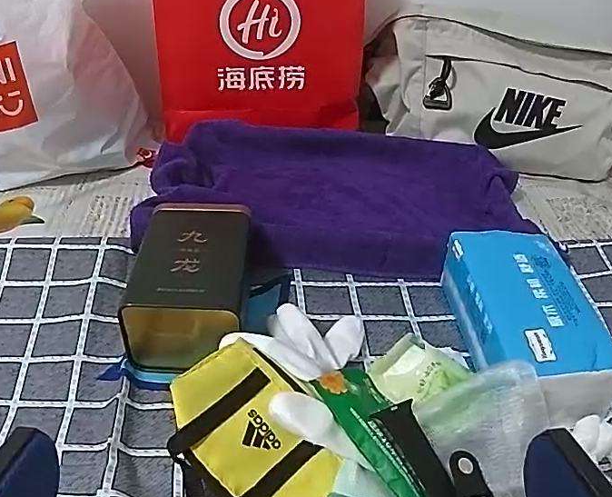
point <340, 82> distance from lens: 61 centimetres
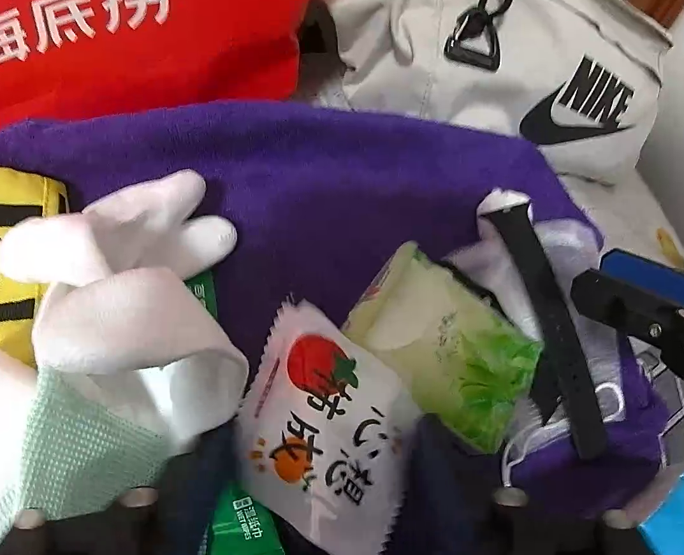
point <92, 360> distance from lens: 7 centimetres
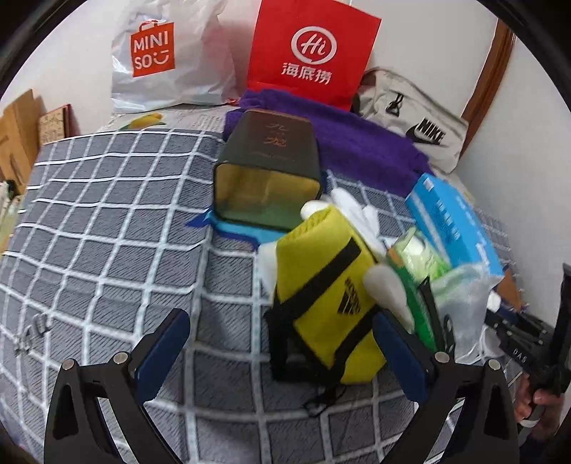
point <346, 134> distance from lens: 36 centimetres
